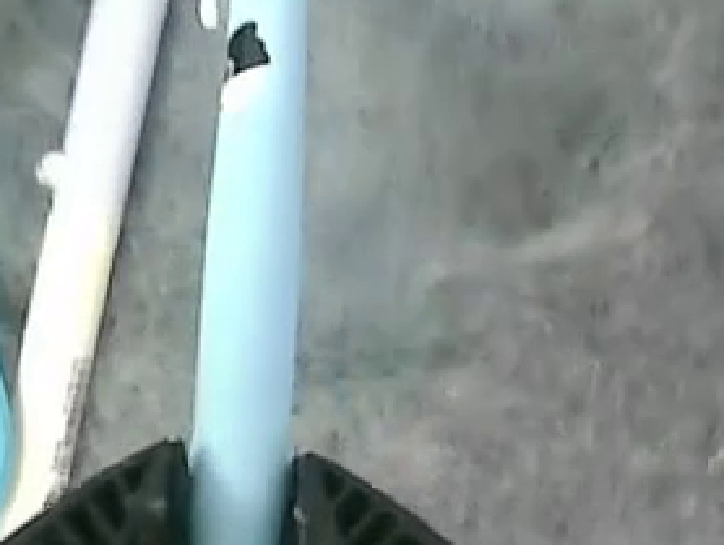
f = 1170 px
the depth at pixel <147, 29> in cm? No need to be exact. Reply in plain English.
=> Somewhere near 20cm.
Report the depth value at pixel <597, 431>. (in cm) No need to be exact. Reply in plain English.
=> About 22cm from the camera.
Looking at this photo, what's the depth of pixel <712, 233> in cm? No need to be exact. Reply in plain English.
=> 22cm, roughly.
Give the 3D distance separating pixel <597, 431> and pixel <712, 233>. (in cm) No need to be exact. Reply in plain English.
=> It comes to 4cm.
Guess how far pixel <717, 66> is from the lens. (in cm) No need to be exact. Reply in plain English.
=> About 22cm from the camera.
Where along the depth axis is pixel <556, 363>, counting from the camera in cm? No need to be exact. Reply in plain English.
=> 22cm.
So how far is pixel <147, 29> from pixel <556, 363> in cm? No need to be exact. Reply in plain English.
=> Approximately 9cm.
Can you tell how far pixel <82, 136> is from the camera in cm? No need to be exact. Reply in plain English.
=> It's roughly 20cm from the lens.
